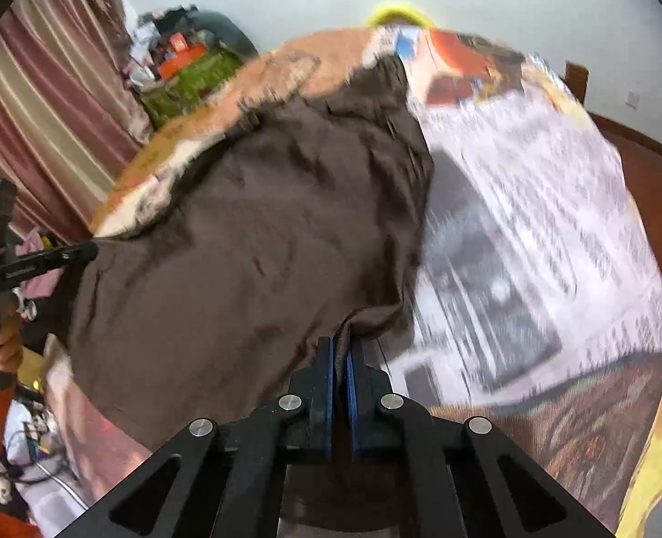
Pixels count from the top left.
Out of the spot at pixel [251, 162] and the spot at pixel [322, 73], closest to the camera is the spot at pixel [251, 162].
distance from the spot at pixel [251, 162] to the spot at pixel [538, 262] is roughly 0.268m
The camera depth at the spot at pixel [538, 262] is 0.131m.
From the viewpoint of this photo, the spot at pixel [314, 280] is 0.177m away.
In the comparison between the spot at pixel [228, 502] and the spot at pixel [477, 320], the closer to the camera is the spot at pixel [228, 502].
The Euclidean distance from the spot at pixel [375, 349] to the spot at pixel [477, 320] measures 0.060m.
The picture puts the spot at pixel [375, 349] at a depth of 0.151m.
